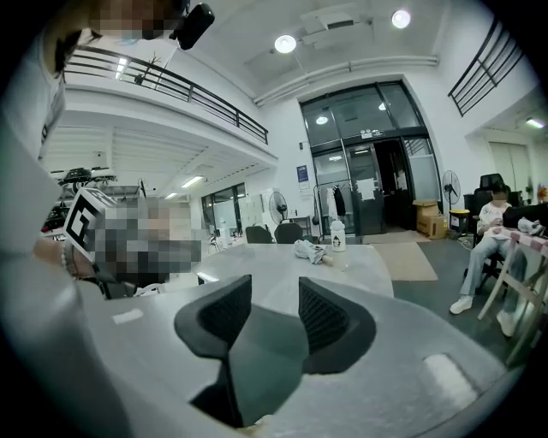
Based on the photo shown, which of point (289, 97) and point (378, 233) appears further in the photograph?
point (289, 97)

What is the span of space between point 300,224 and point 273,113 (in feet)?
12.284

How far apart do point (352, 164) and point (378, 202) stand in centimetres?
122.4

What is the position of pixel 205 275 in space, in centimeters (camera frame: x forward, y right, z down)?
(62.9, -38.3, 33.8)

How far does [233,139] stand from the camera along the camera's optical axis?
229.4 cm

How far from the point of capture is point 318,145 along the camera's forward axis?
3414 mm

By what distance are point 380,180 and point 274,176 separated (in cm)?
301.7

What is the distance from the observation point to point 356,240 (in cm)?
286.7

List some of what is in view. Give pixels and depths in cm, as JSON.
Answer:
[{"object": "crumpled grey cloth", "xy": [311, 251], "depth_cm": 65.9}, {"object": "white cup", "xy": [338, 234], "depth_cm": 71.2}]

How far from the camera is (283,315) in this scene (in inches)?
12.88

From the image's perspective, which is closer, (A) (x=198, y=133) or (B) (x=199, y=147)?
(A) (x=198, y=133)

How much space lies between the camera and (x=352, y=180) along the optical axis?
311.3cm

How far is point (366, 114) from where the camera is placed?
2.671m

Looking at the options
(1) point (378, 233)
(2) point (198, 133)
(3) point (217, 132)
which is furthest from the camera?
(1) point (378, 233)

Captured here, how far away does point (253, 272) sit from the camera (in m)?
0.631

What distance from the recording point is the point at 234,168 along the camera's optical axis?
407.2 cm

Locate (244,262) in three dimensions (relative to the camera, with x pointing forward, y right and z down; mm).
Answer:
(796, -197, 311)

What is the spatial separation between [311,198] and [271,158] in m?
1.619
